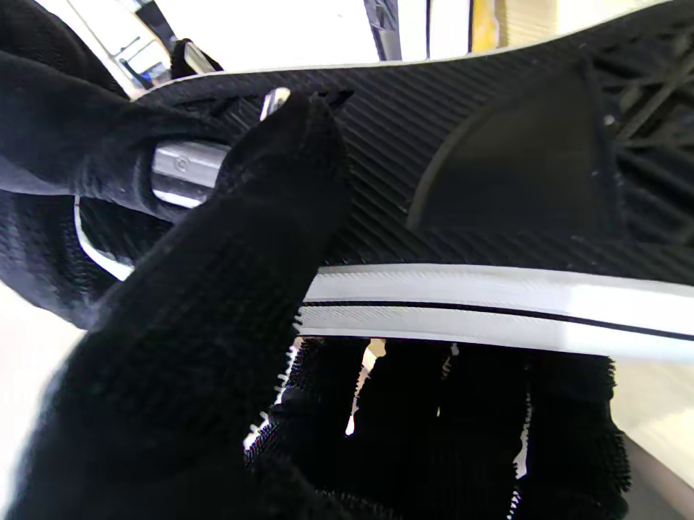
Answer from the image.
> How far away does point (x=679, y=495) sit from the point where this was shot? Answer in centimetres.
38.4 cm
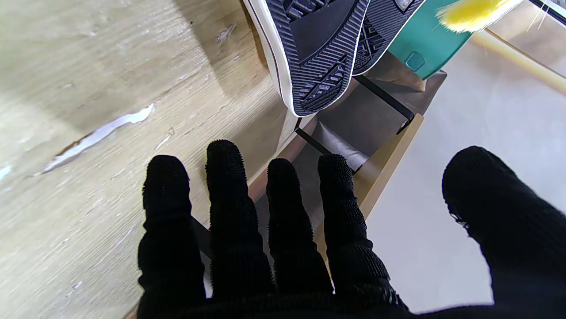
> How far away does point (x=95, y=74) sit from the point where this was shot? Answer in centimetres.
10.2 cm
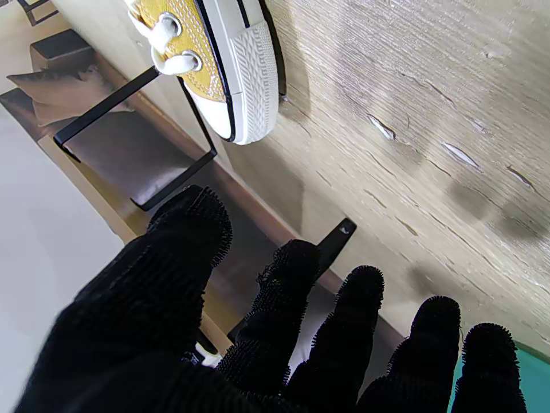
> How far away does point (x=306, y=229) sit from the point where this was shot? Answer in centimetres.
44.9 cm
